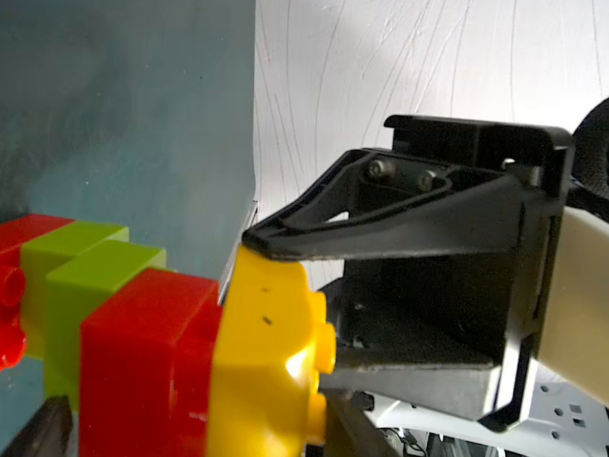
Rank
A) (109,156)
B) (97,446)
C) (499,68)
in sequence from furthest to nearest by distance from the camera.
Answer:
1. (499,68)
2. (109,156)
3. (97,446)

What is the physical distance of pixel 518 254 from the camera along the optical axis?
0.159m

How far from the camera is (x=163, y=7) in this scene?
0.231 metres

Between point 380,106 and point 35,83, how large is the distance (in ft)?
1.814

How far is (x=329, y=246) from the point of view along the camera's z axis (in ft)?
0.447

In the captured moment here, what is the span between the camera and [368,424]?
0.301ft

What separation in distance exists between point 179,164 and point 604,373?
23.4cm

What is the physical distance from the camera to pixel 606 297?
0.534ft

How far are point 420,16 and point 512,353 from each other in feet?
1.711

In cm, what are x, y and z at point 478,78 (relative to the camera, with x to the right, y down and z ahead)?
(22.0, -18.8, 62.2)

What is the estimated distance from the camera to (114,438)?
3.19 inches

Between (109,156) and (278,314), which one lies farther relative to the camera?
(109,156)

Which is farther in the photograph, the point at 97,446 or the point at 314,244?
the point at 314,244

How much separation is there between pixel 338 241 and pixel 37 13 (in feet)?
0.394

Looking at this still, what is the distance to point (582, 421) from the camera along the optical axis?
0.464m

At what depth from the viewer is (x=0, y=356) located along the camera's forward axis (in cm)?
9.8

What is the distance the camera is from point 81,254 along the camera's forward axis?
0.356 feet

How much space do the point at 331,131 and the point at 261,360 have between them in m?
0.586

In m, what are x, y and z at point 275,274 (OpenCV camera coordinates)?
(-0.009, 0.011, 0.121)

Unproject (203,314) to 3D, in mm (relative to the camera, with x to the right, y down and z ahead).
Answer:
(-22, 17, 94)

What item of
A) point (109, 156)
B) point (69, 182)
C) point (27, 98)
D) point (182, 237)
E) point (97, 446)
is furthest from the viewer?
point (182, 237)

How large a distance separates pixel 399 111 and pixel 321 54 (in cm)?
13.0
